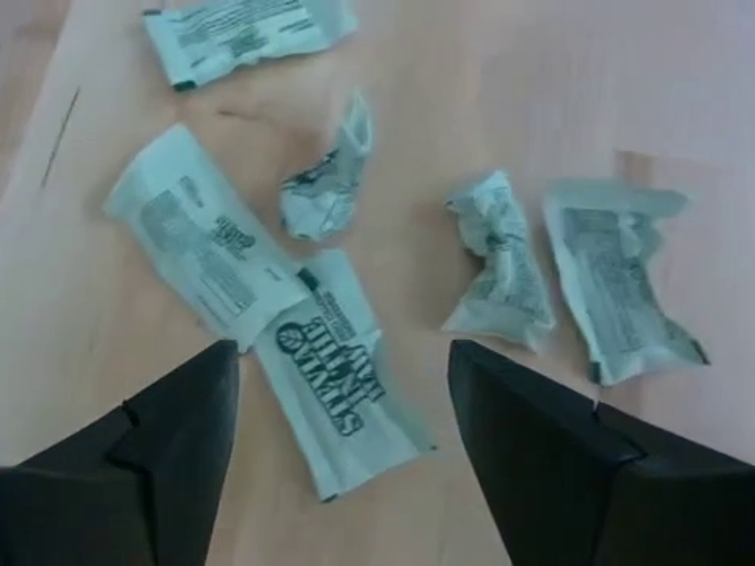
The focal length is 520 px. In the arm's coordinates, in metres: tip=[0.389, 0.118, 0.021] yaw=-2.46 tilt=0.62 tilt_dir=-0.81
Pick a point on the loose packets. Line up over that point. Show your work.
Loose packets: pixel (334, 370)
Where the gripper would land: (355, 377)
Offset right in the image ≈ -0.005 m
Offset up in the image ≈ 0.002 m
Image right, in the arm's axes = (cos(yaw), sin(yaw)) = (cos(-2.46), sin(-2.46)) = (-0.777, -0.630)
Image up, in the arm's axes = (-sin(yaw), cos(yaw)) = (0.630, -0.777)
Move = offset right × image right + offset up × image up = -0.005 × (-0.777, -0.630) + 0.002 × (0.630, -0.777) = (0.005, 0.002) m
Goal = tip + move = (0.389, 0.118) + (0.005, 0.002) = (0.394, 0.120) m
Distance to move = √(0.005² + 0.002²) = 0.005 m
Lined up to begin with (within 0.02 m)? 0.005 < 0.02, so yes
